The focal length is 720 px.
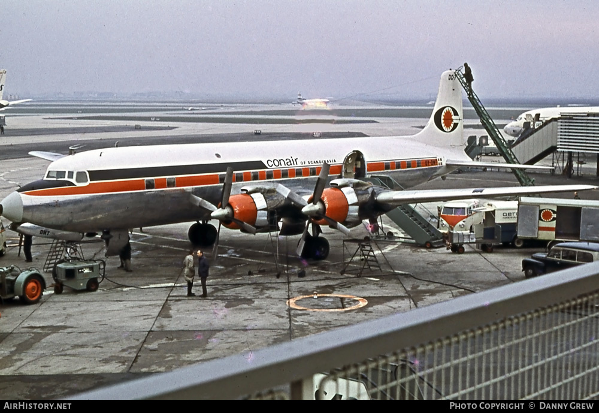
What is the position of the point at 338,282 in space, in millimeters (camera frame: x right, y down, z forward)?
(1243, 2392, 22797)

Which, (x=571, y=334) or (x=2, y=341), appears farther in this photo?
(x=2, y=341)

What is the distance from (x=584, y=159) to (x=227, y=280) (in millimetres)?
54102

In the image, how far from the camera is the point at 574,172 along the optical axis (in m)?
57.8

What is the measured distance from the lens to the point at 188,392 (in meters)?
2.77

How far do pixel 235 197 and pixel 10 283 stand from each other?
24.1ft

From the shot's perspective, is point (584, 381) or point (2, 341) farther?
point (2, 341)

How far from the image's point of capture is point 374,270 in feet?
80.2

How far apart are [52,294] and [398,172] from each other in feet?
49.6

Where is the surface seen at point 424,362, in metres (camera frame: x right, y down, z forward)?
(0.66, 0.82, 3.79)

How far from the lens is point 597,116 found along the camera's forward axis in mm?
50562

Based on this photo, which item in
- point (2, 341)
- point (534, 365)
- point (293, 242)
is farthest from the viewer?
point (293, 242)

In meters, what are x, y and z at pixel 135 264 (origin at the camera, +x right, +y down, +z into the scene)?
(-5.86, 2.07, 25.66)

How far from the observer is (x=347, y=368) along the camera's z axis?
131 inches

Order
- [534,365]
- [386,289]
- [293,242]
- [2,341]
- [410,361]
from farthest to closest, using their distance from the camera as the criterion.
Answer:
[293,242] → [386,289] → [2,341] → [534,365] → [410,361]

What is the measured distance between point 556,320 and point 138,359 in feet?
41.5

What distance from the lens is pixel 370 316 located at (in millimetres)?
18906

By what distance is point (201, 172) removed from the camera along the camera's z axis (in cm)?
2550

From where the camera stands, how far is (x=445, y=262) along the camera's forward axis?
25.8 m

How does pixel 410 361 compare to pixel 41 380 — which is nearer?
pixel 410 361

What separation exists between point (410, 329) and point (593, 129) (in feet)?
162

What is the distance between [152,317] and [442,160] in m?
17.6

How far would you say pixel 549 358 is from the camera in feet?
14.4
